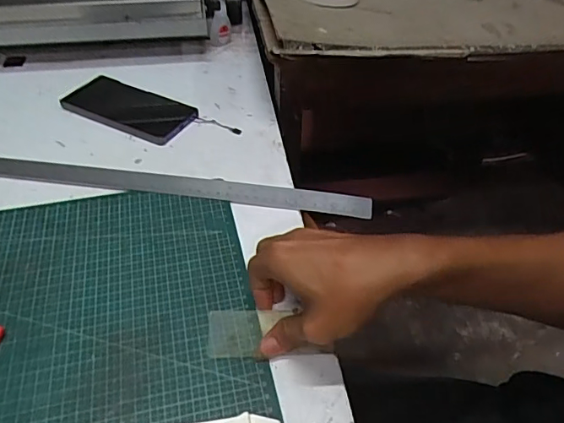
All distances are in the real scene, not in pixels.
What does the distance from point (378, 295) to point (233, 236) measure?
0.187 meters

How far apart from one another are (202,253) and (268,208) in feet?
0.282

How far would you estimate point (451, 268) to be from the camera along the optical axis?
1.039 feet

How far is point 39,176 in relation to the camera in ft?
1.752

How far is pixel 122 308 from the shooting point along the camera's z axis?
40.4cm

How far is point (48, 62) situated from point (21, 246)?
0.412m

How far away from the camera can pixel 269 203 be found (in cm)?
49.5

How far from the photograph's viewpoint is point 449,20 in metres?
0.639

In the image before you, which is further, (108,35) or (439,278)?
(108,35)

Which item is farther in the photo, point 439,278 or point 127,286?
point 127,286

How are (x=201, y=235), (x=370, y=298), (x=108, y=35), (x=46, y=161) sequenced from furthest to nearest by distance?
(x=108, y=35), (x=46, y=161), (x=201, y=235), (x=370, y=298)

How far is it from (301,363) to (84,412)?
159 mm

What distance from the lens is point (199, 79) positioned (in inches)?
27.36

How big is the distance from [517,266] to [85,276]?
35.3 cm

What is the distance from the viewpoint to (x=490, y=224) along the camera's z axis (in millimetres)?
1505

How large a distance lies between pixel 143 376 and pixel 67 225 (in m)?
0.190

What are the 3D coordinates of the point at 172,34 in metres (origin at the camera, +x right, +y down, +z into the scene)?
(-0.165, -0.267, 0.720)

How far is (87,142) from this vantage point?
1.910ft

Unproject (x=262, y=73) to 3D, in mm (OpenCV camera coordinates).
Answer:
(-30, -208, 716)

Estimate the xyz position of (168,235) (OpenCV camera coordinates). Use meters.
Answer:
(-0.110, 0.024, 0.464)

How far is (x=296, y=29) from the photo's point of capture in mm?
571

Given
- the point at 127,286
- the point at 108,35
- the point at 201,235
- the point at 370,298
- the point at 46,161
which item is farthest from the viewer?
the point at 108,35

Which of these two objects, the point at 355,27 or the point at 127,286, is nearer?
the point at 127,286
